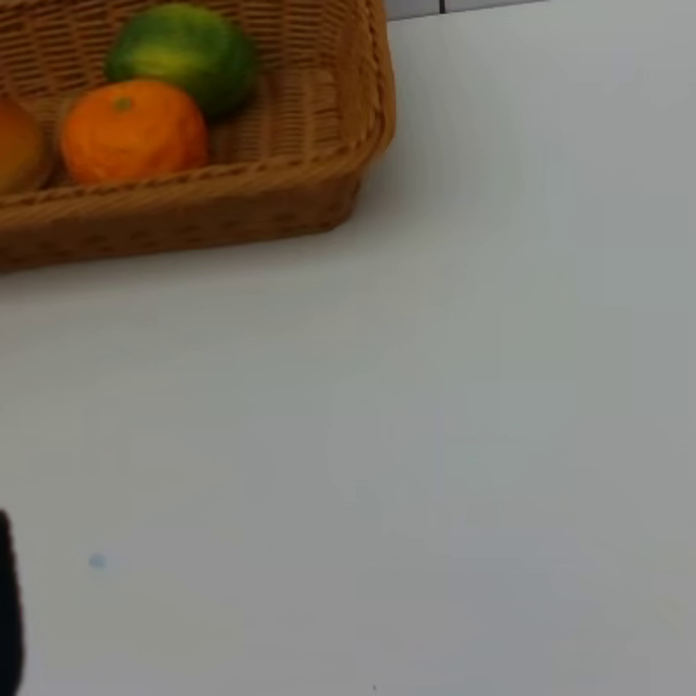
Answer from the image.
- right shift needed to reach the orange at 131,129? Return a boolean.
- False
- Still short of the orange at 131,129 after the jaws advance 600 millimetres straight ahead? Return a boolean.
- False
